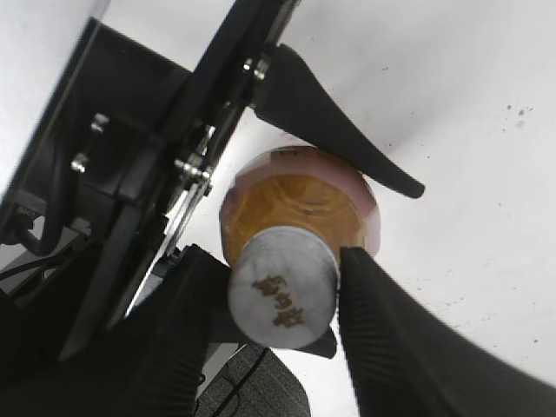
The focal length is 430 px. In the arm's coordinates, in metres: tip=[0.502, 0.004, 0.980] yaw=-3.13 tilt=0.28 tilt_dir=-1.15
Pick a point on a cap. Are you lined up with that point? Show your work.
Cap: at (283, 287)
Spot straight below the gripper: (276, 282)
Offset right in the image ≈ 0.003 m
Offset up in the image ≈ 0.003 m
Image right, in the arm's axes = (cos(yaw), sin(yaw)) = (cos(-3.13), sin(-3.13)) = (-1.000, -0.012)
Image up, in the arm's axes = (-sin(yaw), cos(yaw)) = (0.012, -1.000)
Move = offset right × image right + offset up × image up = 0.003 × (-1.000, -0.012) + 0.003 × (0.012, -1.000) = (-0.003, -0.003) m
Target = tip + move = (0.502, 0.004) + (-0.003, -0.003) = (0.499, 0.001) m
Length of the move = √((-0.003)² + (-0.003)²) = 0.004 m
Lined up (within 0.02 m)? 0.004 < 0.02, so yes
